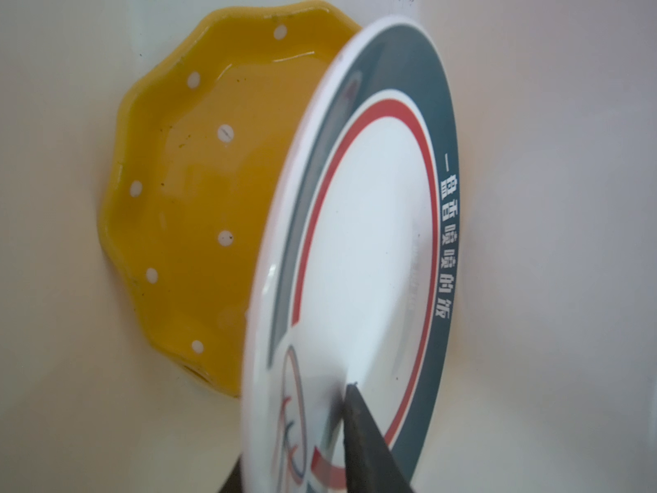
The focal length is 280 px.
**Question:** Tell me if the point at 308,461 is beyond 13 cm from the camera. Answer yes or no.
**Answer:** no

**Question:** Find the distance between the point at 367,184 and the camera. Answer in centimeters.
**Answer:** 10.0 cm

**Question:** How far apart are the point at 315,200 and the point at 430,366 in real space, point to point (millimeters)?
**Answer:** 157 mm

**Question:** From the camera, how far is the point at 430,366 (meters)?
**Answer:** 0.183 m

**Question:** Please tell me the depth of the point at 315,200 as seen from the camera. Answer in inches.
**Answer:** 2.7 in

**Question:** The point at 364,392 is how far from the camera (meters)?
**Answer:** 0.119 m

